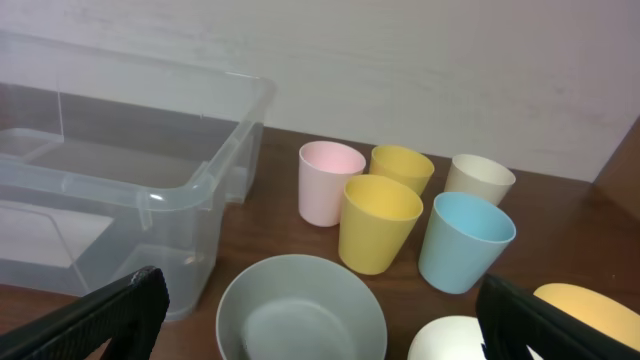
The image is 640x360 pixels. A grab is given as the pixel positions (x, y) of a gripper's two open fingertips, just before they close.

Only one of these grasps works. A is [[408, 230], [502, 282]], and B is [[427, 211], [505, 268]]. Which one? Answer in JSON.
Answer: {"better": "B", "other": "blocked"}

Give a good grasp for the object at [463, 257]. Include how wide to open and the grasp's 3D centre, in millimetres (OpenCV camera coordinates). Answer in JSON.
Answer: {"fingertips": [[419, 216], [509, 261]], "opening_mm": 90, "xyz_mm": [142, 58, 318]}

